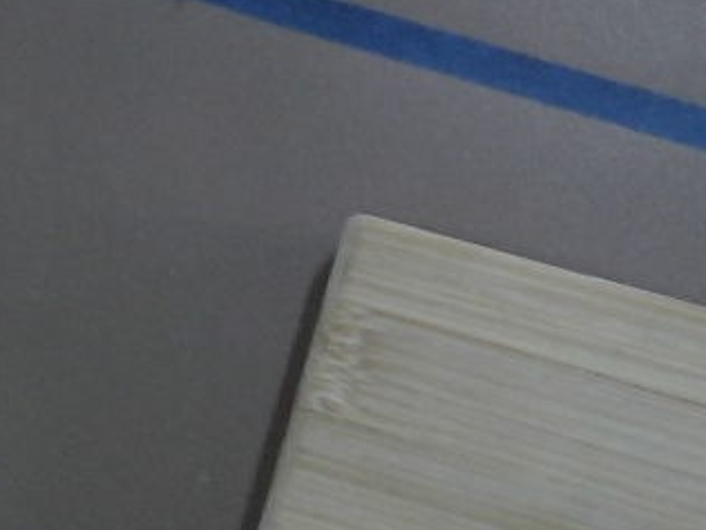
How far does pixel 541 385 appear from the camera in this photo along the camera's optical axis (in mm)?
205

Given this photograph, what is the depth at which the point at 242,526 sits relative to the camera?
0.684 feet

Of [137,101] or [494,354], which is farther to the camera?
[137,101]

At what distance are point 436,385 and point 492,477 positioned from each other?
0.021 m

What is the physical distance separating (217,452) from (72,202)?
2.48 inches

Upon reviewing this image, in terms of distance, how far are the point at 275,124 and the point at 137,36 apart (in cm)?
3.7

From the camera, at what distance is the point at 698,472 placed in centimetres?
20.3

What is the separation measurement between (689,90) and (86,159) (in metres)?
0.136

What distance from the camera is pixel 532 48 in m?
0.240

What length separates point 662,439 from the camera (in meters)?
0.205

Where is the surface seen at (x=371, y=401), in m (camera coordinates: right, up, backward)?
(0.004, -0.027, -0.202)

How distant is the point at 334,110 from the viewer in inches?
9.15

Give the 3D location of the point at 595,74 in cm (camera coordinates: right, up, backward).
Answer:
(5.4, 4.2, -23.9)

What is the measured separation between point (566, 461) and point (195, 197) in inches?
3.76

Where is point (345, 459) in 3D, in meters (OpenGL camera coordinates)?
(-0.002, -0.038, -0.199)

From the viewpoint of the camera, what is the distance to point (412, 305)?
0.207 m

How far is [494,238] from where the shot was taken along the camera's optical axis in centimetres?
22.8

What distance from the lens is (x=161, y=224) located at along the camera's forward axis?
0.223 m

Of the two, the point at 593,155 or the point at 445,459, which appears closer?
the point at 445,459

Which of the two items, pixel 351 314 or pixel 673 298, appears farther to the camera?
pixel 673 298

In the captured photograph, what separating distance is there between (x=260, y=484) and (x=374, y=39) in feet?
0.336
